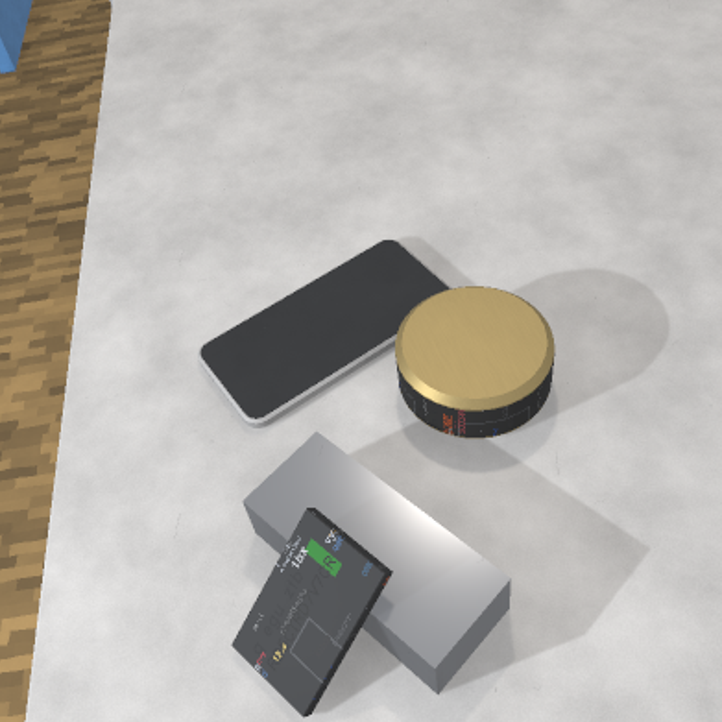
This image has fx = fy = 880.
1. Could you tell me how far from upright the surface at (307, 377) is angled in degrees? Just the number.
89
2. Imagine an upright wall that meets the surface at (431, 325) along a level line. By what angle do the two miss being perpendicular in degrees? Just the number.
0
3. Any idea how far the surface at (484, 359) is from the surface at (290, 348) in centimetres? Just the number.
11.9
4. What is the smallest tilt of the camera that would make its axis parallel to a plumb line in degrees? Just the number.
38
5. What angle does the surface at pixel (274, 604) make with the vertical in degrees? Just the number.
52
